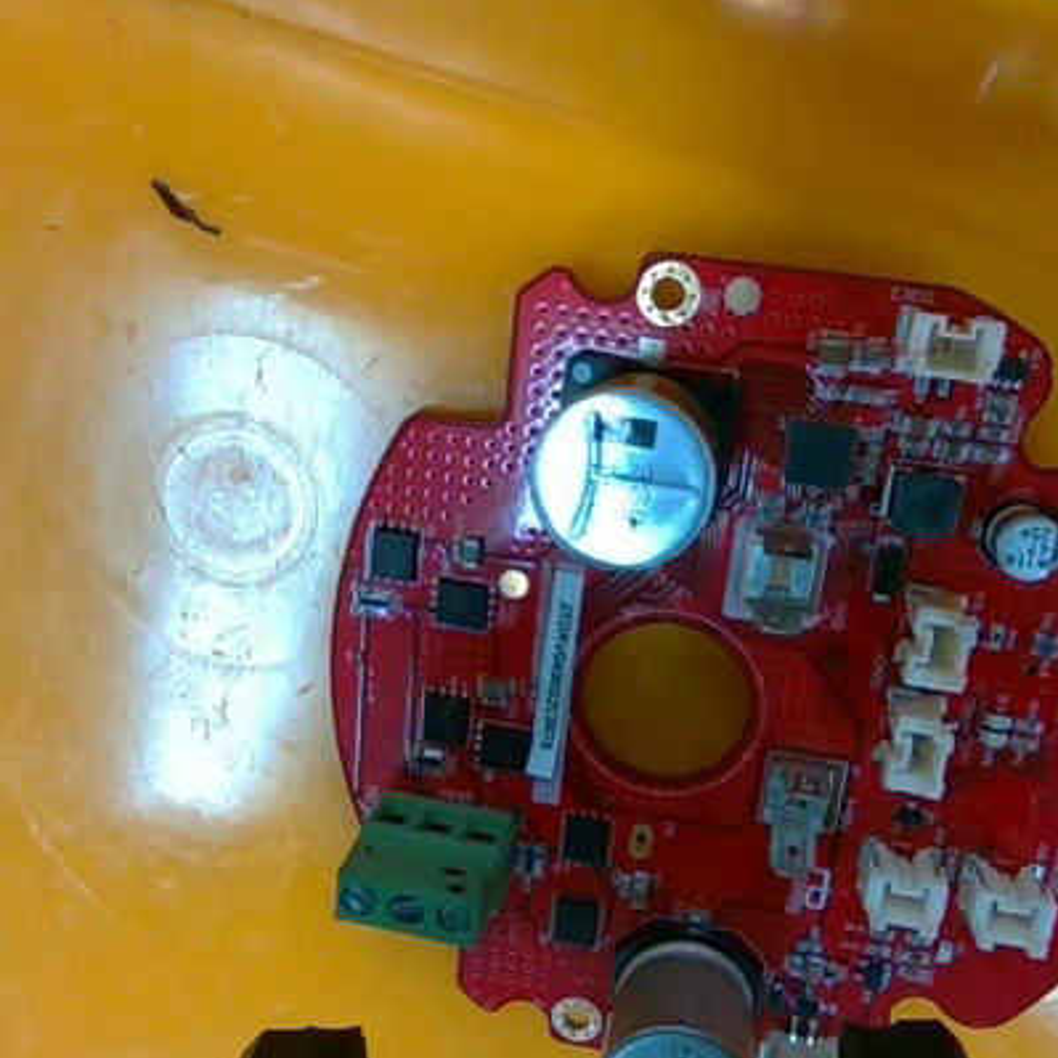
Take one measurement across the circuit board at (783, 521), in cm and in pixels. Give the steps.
True span ~ 7.2 cm
Endpoints: (740, 937), (810, 272)
Span in pixels = sqrt((810 - 740)**2 + (937 - 272)**2) = 669 px
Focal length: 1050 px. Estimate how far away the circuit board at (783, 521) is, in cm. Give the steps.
Depth = focal length * true span / span in pixels = 1050 * 7.2 / 669 = 11.3 cm
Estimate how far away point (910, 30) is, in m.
0.099
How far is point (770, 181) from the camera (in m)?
0.103
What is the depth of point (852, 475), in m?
0.101
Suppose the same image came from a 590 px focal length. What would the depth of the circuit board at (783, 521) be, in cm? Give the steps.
Depth = focal length * true span / span in pixels = 590 * 7.2 / 669 = 6.3 cm
